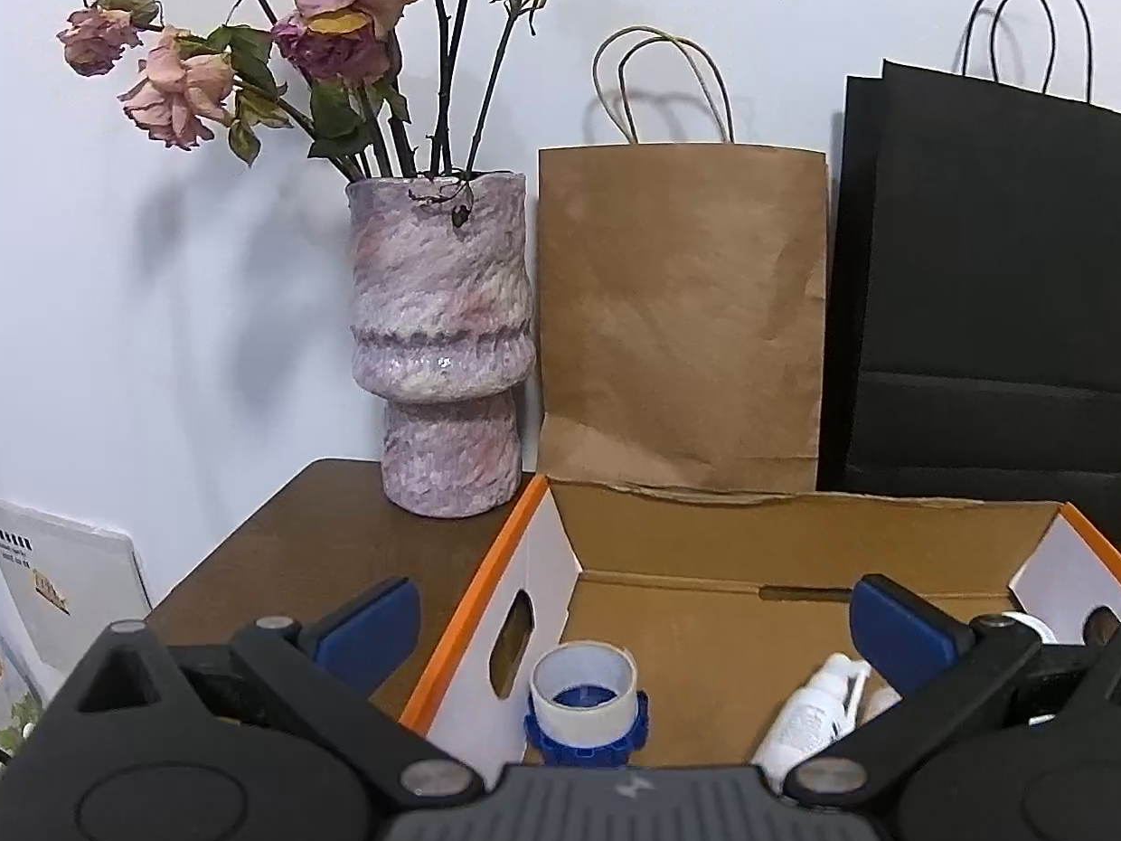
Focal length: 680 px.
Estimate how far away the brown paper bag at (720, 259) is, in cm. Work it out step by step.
Real size ≈ 20.7 cm
Edges: (538, 256), (824, 262)
Size in pixels = √((824 − 538)² + (262 − 256)²) = 286 px
Depth = focal length × real size / size in pixels = 680 × 20.7 / 286 = 49.2 cm
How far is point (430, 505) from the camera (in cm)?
47.3
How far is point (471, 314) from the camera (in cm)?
42.4
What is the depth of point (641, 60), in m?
0.47
